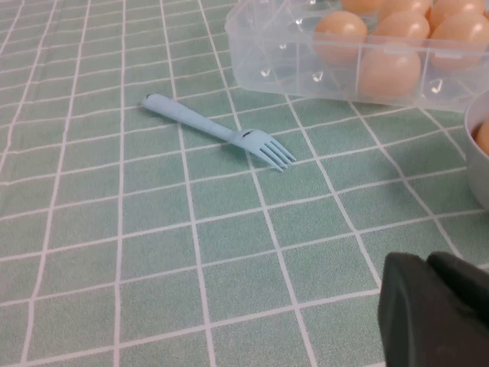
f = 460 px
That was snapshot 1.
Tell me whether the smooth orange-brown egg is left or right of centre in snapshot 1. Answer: right
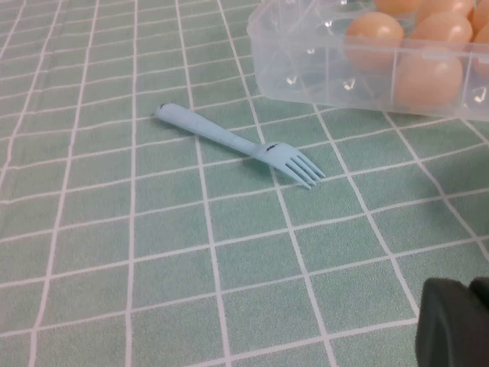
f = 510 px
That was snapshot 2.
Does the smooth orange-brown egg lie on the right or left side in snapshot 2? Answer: right
